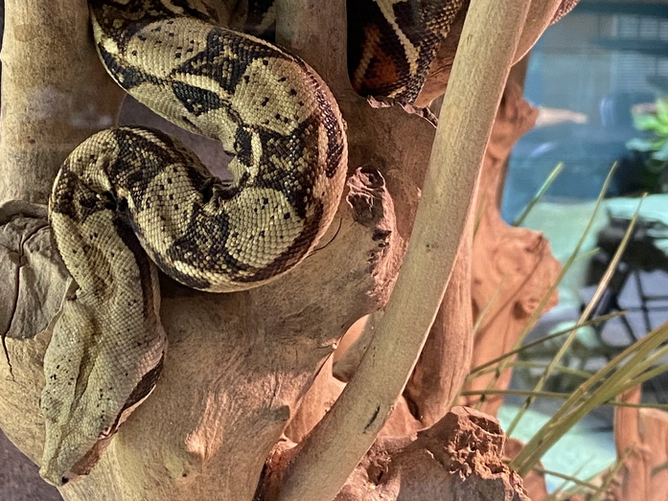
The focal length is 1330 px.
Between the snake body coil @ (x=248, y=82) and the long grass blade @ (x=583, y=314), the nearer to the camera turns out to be the snake body coil.
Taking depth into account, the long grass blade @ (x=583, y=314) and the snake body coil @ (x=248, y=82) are 49 centimetres apart.
